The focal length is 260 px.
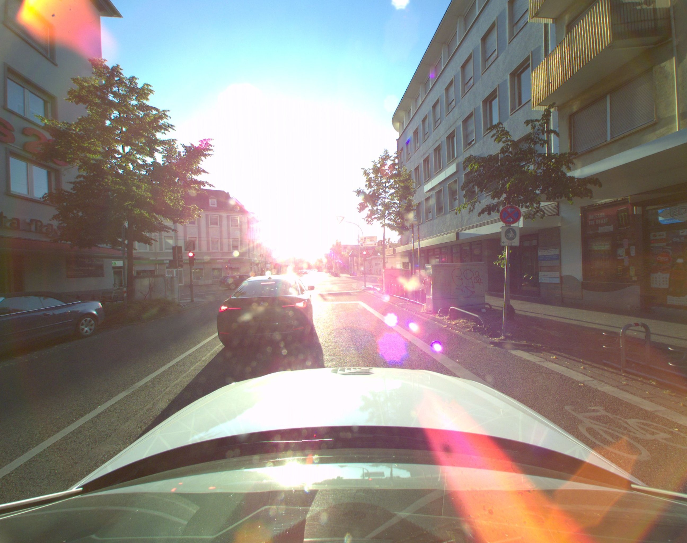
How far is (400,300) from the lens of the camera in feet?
38.7

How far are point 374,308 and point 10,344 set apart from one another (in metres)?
9.39

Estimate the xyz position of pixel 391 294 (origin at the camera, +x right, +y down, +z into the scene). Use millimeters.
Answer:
(2374, 1328, 14204)

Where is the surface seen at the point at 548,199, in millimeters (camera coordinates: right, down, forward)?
(3985, -1393, 5126)

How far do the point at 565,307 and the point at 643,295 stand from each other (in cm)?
172

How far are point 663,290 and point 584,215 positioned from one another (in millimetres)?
2962

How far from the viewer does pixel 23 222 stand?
9.79 meters

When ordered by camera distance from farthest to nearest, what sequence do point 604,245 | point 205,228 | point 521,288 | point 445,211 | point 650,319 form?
1. point 205,228
2. point 445,211
3. point 521,288
4. point 604,245
5. point 650,319

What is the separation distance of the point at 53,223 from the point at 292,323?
43.7 feet

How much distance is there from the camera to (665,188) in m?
6.27

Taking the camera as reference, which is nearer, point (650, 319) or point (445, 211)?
point (650, 319)

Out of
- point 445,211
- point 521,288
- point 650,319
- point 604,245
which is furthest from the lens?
point 445,211

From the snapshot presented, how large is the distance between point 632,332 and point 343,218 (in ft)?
60.5

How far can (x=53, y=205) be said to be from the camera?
427 inches

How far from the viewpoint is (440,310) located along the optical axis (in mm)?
8863

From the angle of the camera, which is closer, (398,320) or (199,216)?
(398,320)

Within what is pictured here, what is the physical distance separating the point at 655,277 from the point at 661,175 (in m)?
2.62

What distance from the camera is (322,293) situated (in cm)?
1704

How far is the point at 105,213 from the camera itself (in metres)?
9.46

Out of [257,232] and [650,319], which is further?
[257,232]

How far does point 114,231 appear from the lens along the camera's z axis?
10498 mm

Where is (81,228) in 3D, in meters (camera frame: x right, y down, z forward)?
(-9.79, -1.50, 9.42)

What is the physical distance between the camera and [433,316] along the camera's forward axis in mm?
7962
